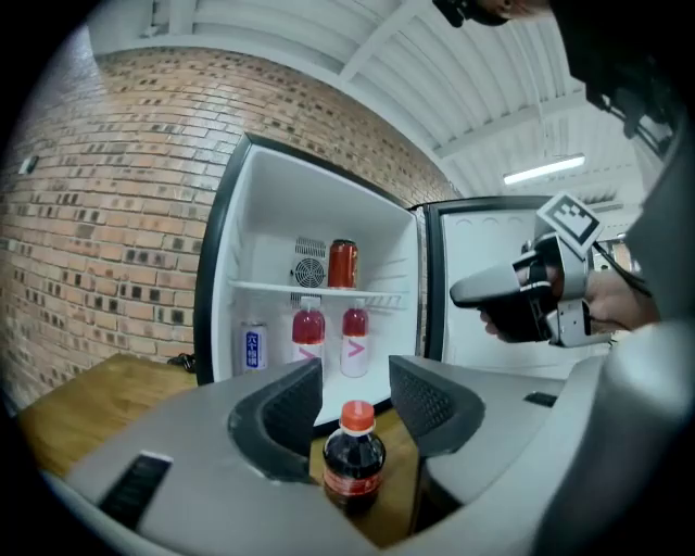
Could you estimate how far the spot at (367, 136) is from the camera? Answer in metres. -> The camera is 0.920 metres from the spot at (367, 136).
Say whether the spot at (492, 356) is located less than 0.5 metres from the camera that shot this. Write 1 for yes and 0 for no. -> 1
